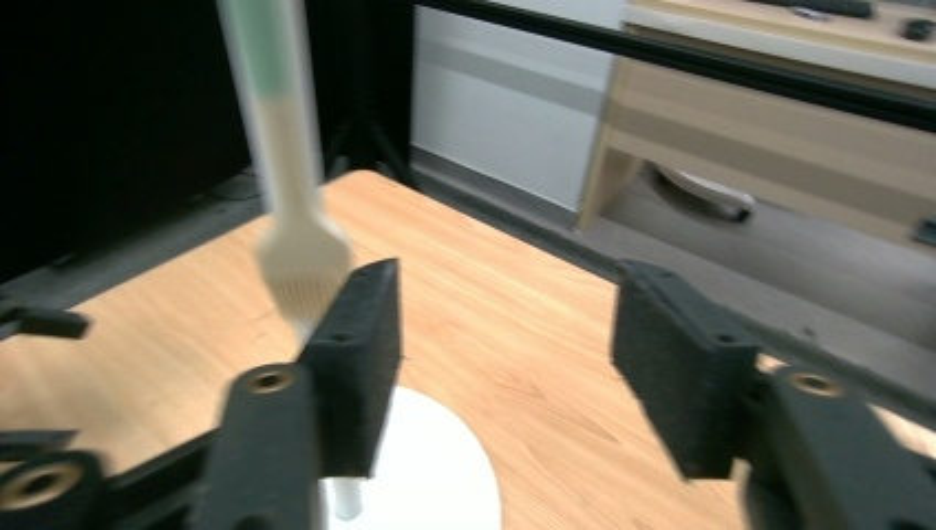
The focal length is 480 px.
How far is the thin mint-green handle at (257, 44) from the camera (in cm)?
13.0
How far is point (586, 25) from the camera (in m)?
1.013
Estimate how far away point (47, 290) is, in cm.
128.8
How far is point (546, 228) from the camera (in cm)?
165.1
